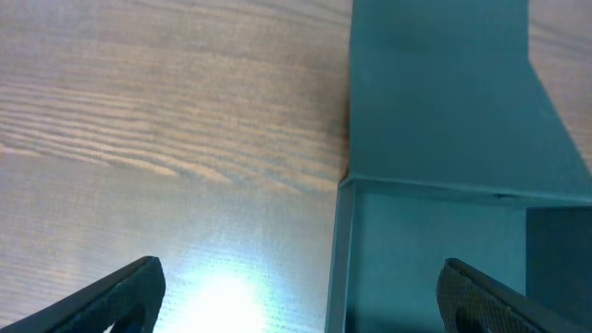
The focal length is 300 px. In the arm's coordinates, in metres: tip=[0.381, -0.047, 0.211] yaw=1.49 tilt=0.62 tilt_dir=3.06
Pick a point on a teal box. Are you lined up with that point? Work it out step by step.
Teal box: pixel (465, 188)
Going straight down, the gripper lands at: (296, 233)
Error right in the picture ≈ 0.135 m
Error up in the picture ≈ 0.041 m
Picture right, in the arm's axes = (cos(yaw), sin(yaw)) = (cos(1.49), sin(1.49)) = (0.081, 0.997)
Picture up, in the arm's axes = (-sin(yaw), cos(yaw)) = (-0.997, 0.081)
Move = error right × picture right + error up × picture up = 0.135 × (0.081, 0.997) + 0.041 × (-0.997, 0.081) = (-0.030, 0.138) m
New position = tip + move = (0.381, -0.047) + (-0.030, 0.138) = (0.351, 0.091) m
Length of the move = √((-0.030)² + 0.138²) = 0.141 m
Lined up (within 0.02 m)? 0.141 ≥ 0.02, so no
